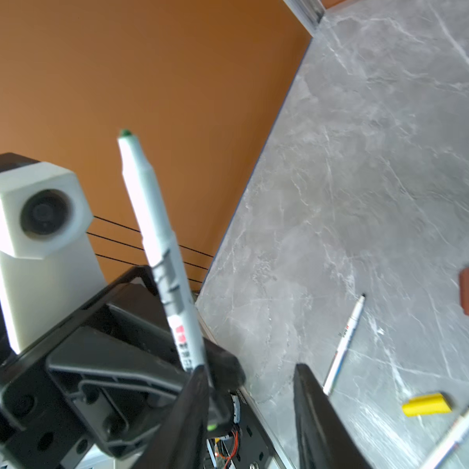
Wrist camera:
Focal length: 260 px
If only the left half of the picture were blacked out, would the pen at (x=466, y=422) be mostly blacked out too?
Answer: No
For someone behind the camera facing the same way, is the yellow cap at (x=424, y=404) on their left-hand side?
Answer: No
